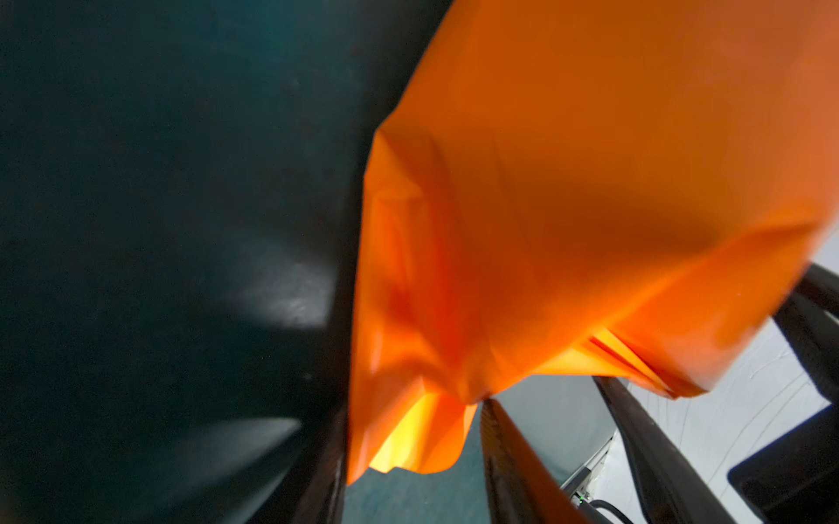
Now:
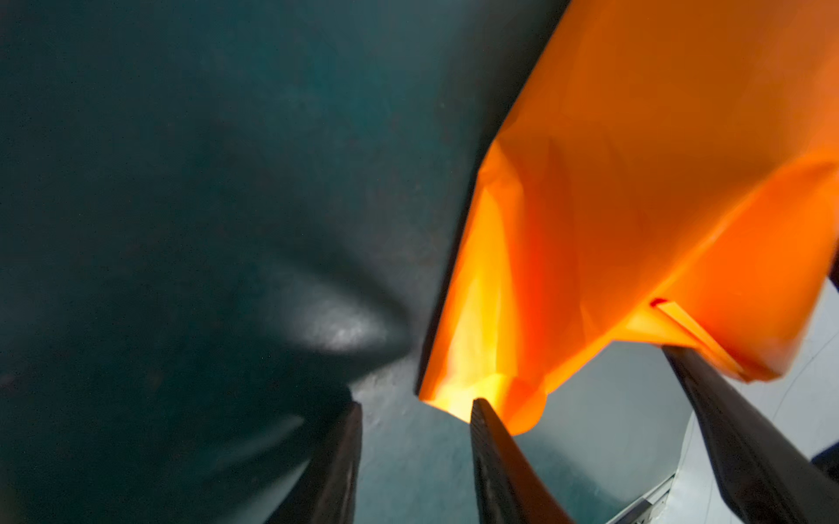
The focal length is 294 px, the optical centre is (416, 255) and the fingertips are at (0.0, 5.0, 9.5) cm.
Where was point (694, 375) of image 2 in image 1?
[617, 404]
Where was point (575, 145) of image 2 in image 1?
[459, 151]
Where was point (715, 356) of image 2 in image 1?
[645, 378]
